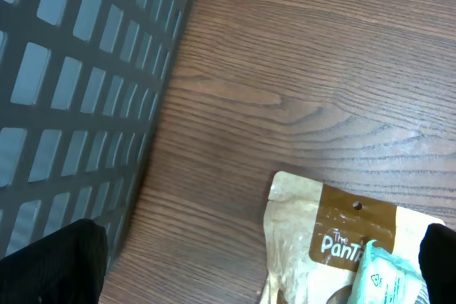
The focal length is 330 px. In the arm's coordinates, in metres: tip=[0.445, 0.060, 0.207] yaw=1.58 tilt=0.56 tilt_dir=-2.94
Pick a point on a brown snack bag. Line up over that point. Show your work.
Brown snack bag: pixel (323, 220)
Going straight down, the gripper lands at: (283, 183)
Error right in the image ≈ 0.034 m
Error up in the image ≈ -0.028 m
Image right, in the arm's axes = (cos(yaw), sin(yaw)) = (cos(1.58), sin(1.58)) = (-0.009, 1.000)
Image up, in the arm's axes = (-sin(yaw), cos(yaw)) = (-1.000, -0.009)
Move = error right × image right + error up × image up = 0.034 × (-0.009, 1.000) + (-0.028) × (-1.000, -0.009) = (0.028, 0.034) m
Target = tip + move = (0.445, 0.060) + (0.028, 0.034) = (0.473, 0.094) m
Distance to move = √(0.028² + 0.034²) = 0.044 m
Lined up to begin with (within 0.02 m)? 0.044 ≥ 0.02, so no
